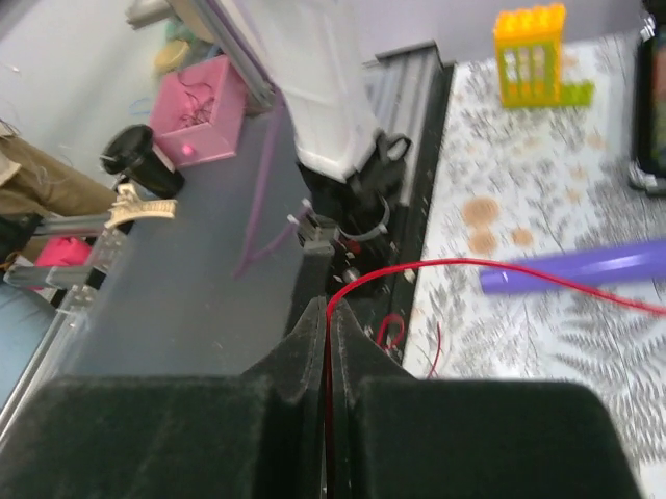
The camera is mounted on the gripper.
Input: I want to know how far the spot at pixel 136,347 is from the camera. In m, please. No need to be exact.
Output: The camera is 0.57 m from the spot at pixel 136,347.
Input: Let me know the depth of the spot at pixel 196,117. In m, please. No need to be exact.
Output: Estimated at 0.74 m.
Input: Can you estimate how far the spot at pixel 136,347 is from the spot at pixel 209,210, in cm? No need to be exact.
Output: Somewhere around 23 cm.
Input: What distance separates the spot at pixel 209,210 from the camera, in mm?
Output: I'd estimate 654 mm.
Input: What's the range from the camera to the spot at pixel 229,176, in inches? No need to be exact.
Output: Estimated at 27 in.
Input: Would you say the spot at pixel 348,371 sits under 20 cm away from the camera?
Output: yes
